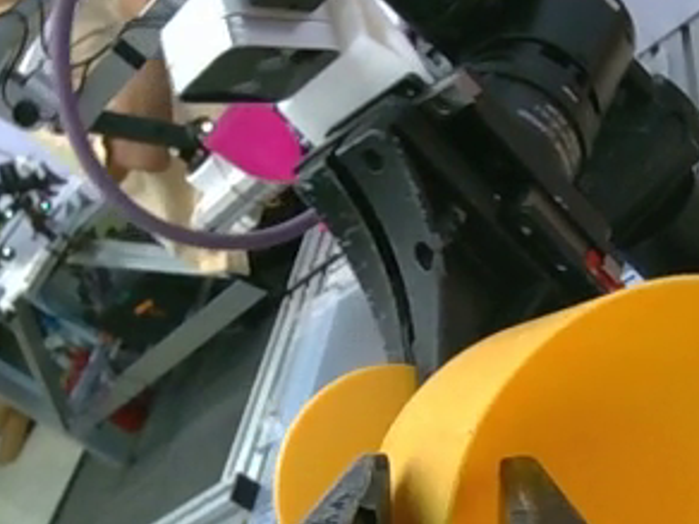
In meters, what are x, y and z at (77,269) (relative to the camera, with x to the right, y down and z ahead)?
(-1.021, 0.035, 3.737)

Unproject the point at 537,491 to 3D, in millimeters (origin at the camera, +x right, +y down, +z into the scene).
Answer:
(24, 29, 114)

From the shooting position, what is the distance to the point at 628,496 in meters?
0.15

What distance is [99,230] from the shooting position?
127.45 inches

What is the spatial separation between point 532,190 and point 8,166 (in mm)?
3697

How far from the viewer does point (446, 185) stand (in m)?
0.28

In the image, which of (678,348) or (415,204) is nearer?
(678,348)

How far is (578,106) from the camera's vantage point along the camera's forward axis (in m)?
0.33

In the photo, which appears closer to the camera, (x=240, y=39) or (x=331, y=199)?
(x=240, y=39)

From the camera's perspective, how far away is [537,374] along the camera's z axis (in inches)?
5.45

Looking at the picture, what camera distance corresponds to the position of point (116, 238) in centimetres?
321.5

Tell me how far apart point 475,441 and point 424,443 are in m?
0.01

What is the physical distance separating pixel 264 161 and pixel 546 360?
1005 mm

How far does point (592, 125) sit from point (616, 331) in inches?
8.01

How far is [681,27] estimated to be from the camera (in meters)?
0.76

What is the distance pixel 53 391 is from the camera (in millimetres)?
3809

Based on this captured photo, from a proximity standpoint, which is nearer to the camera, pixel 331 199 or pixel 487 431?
pixel 487 431

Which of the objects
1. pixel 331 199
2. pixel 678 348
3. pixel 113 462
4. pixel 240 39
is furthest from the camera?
pixel 113 462

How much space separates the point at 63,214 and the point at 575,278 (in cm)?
316.1

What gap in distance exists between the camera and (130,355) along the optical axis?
3.81 meters

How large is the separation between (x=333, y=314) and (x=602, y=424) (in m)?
0.81

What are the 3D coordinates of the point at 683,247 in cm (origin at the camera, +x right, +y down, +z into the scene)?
(18.0, -0.8, 48.9)

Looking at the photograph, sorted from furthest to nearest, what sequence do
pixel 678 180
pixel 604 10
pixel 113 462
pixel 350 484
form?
1. pixel 113 462
2. pixel 678 180
3. pixel 604 10
4. pixel 350 484
